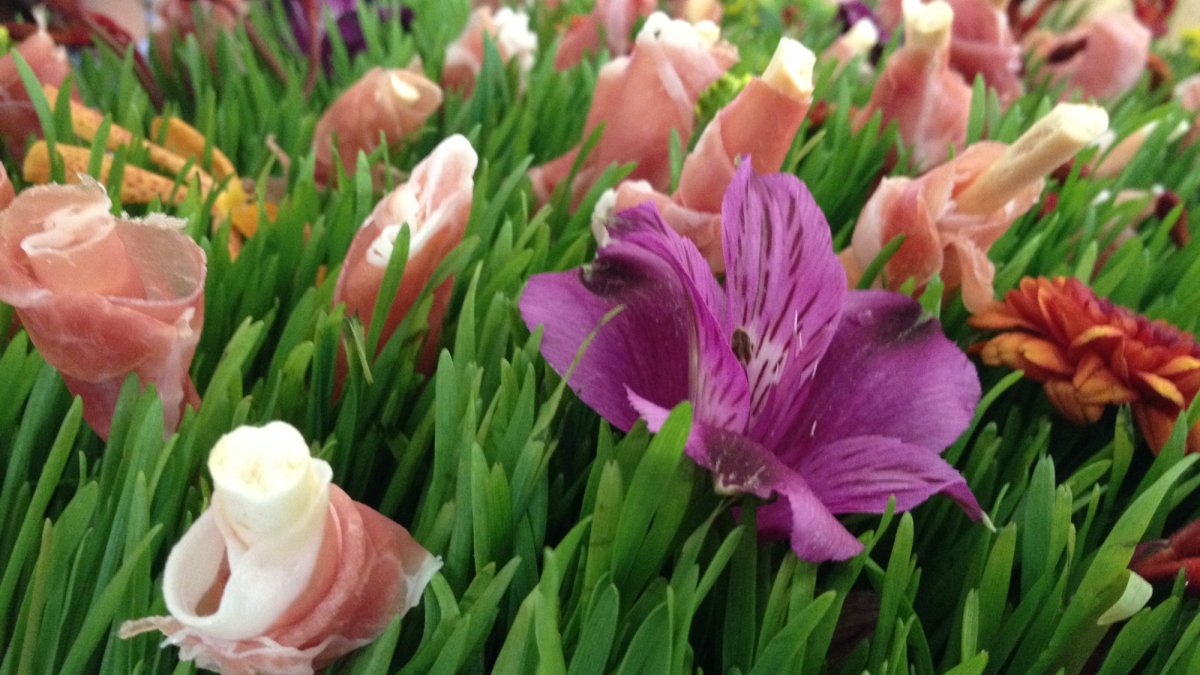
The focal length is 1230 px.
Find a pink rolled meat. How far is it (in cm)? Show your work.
Pixel: (283, 563)
Endpoints: (120, 628), (406, 530)
Apparent size = sqrt((406 - 120)^2 + (628 - 530)^2) = 302 px
True size ≈ 3.7 cm
Depth = focal length * true size / apparent size = 1230 * 3.7 / 302 = 15.1 cm
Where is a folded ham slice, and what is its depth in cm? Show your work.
Pixel: (966, 207)
Endpoints: (851, 281), (1103, 111)
Apparent size = sqrt((1103 - 851)^2 + (281 - 111)^2) = 304 px
True size ≈ 5.5 cm
Depth = focal length * true size / apparent size = 1230 * 5.5 / 304 = 22.3 cm
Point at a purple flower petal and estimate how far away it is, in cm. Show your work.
Pixel: (779, 291)
Endpoints: (774, 175), (776, 442)
Apparent size = sqrt((776 - 774)^2 + (442 - 175)^2) = 267 px
True size ≈ 4.0 cm
Depth = focal length * true size / apparent size = 1230 * 4.0 / 267 = 18.4 cm
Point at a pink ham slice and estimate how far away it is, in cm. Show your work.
Pixel: (427, 240)
Endpoints: (367, 324), (463, 139)
Apparent size = sqrt((463 - 367)^2 + (324 - 139)^2) = 208 px
True size ≈ 3.5 cm
Depth = focal length * true size / apparent size = 1230 * 3.5 / 208 = 20.7 cm
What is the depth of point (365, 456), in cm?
20.0
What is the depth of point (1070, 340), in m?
0.216
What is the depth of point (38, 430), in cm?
19.4
